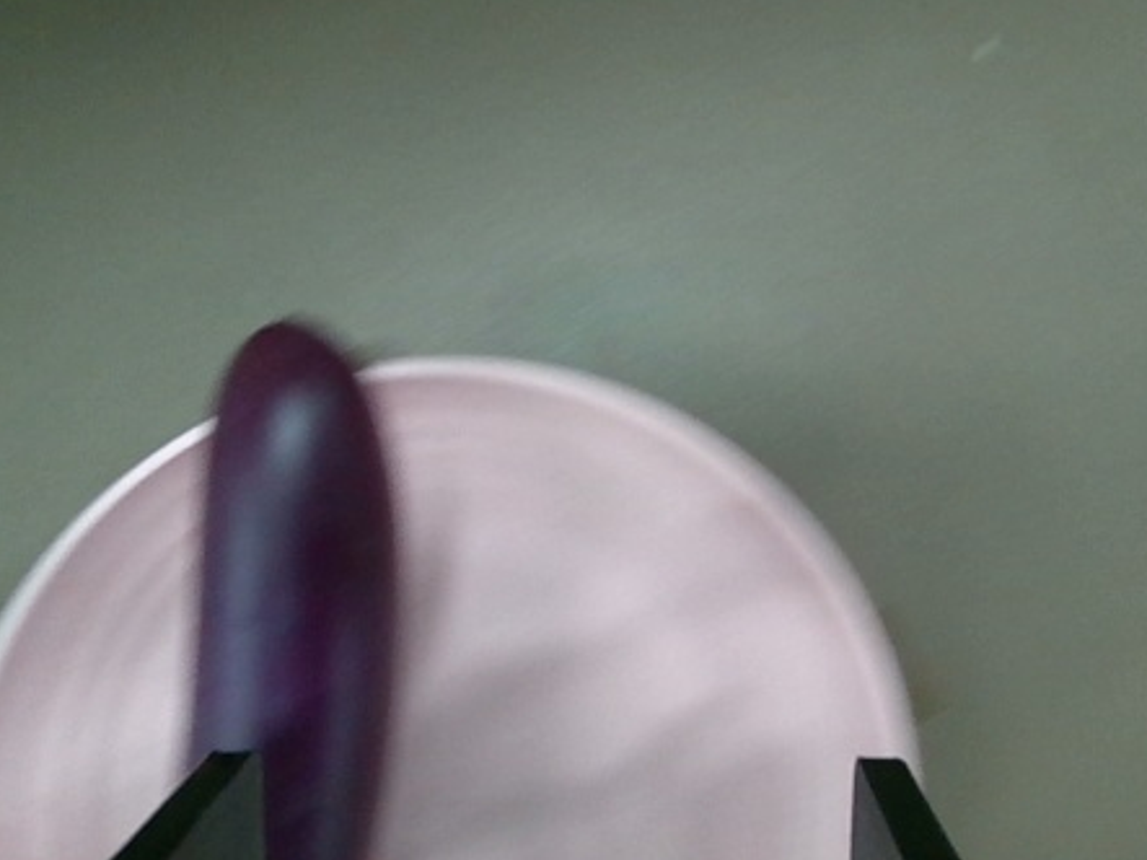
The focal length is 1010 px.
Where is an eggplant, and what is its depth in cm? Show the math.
Pixel: (296, 617)
Edges: (197, 661), (391, 673)
Apparent size = sqrt((391 - 197)^2 + (673 - 661)^2) = 194 px
Physical size ≈ 3.5 cm
Depth = focal length * physical size / apparent size = 1010 * 3.5 / 194 = 18.2 cm
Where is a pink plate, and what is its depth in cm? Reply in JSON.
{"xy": [648, 669], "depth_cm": 23.2}
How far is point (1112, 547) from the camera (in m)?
0.249
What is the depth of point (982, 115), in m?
0.250
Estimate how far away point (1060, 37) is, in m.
0.253
